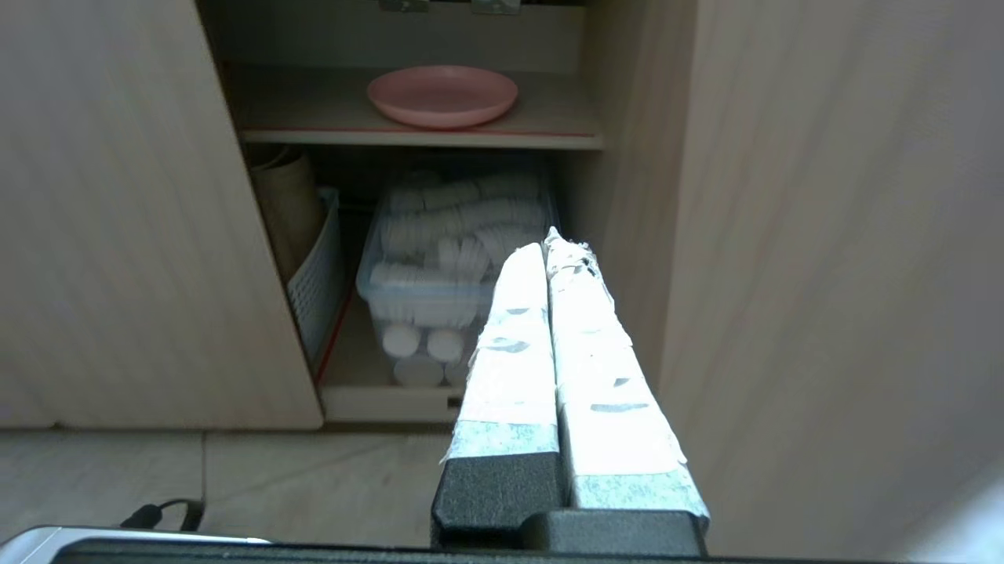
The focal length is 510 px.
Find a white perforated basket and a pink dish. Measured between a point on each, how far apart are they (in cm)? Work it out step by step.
White perforated basket: pixel (315, 288), depth ≈ 82.9 cm
Pink dish: pixel (444, 96), depth ≈ 71.2 cm
Difference in the image plane ≈ 35.3 cm
Depth difference = 82.9 - 71.2 = 11.7 cm
Straight-line distance = sqrt(difference in the image plane^2 + depth difference^2) = sqrt(35.3^2 + 11.7^2) = 37.2 cm
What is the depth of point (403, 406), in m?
0.814
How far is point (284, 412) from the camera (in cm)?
78.8
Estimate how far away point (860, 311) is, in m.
0.241
